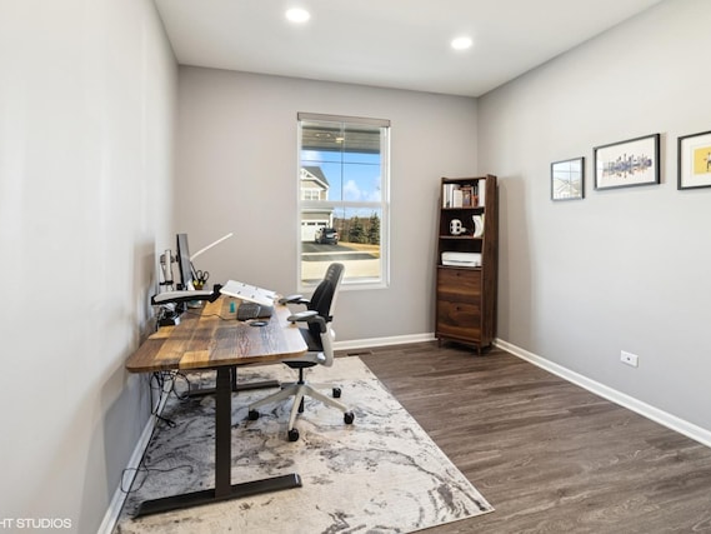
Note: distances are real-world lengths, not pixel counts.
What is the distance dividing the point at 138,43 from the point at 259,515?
252 centimetres

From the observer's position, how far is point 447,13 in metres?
2.81

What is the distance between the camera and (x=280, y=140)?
405cm

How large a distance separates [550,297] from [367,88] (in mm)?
2787

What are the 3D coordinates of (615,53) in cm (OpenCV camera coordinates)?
(194, -159, 294)

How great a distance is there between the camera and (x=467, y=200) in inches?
167

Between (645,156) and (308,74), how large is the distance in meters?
2.97

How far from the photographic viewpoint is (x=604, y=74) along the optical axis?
304 cm

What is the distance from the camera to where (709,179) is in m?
2.34

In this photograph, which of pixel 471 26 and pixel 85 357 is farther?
pixel 471 26

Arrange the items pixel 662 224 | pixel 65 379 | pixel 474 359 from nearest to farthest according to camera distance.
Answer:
pixel 65 379 → pixel 662 224 → pixel 474 359

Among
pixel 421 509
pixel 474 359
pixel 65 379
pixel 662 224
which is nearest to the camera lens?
pixel 65 379

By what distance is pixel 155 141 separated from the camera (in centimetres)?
276

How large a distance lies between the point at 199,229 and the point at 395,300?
7.03 feet

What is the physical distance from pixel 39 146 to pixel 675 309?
3.34m

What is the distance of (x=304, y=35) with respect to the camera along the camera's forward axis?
10.4 ft

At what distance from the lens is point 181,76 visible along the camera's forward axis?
12.4 ft

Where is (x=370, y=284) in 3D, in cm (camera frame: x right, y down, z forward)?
(17, 19, 442)

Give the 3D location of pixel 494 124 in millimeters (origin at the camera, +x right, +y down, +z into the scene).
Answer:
(1514, -1549, 4342)

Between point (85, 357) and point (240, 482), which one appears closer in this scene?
point (85, 357)

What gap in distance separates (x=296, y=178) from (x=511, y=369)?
2.78m

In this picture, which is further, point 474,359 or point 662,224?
point 474,359

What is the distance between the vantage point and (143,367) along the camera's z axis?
63.2 inches
